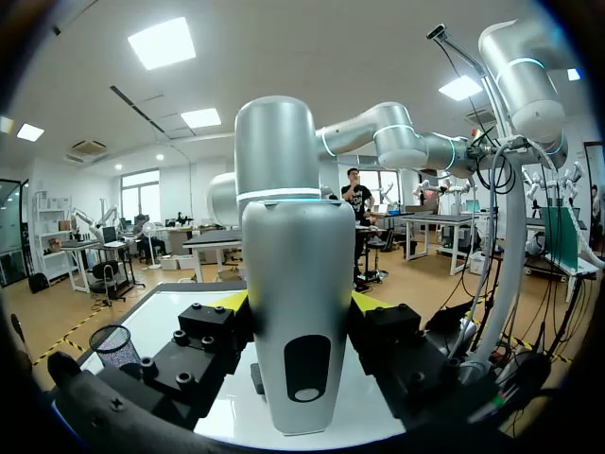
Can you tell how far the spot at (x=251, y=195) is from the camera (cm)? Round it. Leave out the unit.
19
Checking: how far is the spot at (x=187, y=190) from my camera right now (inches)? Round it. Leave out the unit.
187
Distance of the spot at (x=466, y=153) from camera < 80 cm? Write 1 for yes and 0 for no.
1
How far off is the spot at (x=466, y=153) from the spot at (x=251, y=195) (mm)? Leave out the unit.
700
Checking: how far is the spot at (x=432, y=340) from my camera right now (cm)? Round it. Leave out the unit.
72
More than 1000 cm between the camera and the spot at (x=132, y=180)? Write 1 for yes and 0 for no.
0
